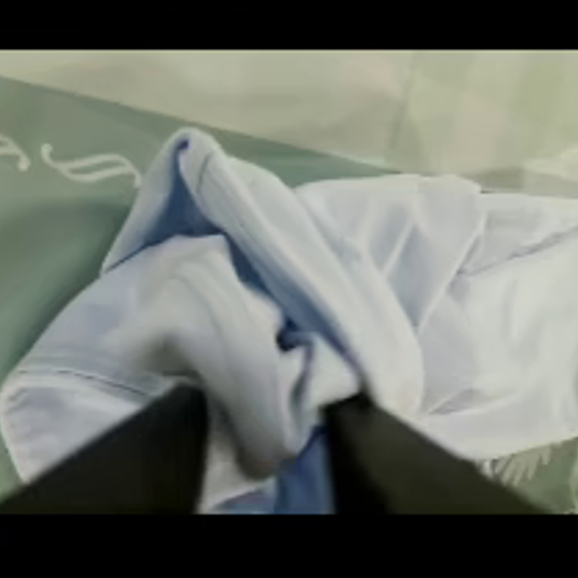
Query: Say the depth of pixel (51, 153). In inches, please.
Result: approximately 7.2 inches
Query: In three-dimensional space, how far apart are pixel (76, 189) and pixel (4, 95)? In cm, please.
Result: approximately 3.2 centimeters
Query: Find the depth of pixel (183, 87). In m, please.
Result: approximately 0.204 meters
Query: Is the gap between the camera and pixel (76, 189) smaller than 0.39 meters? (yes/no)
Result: yes
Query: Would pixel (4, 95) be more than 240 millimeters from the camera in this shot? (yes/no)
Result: no
